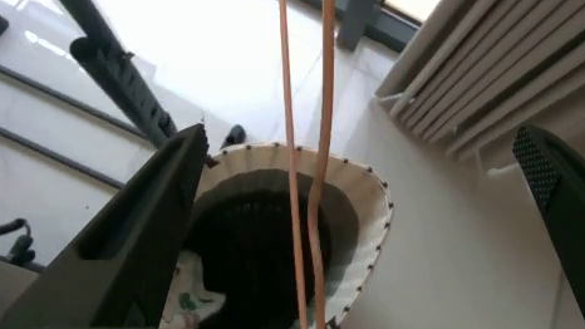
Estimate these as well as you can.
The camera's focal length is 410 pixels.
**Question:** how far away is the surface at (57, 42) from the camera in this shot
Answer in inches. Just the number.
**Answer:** 39.3

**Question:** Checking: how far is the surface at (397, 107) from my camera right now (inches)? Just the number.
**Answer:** 40.3

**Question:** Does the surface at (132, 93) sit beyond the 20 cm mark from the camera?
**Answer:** Yep

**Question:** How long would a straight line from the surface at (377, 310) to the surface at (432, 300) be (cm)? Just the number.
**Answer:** 14.5

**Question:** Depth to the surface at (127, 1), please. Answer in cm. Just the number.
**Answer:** 106.9

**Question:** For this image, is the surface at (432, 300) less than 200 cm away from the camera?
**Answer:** Yep

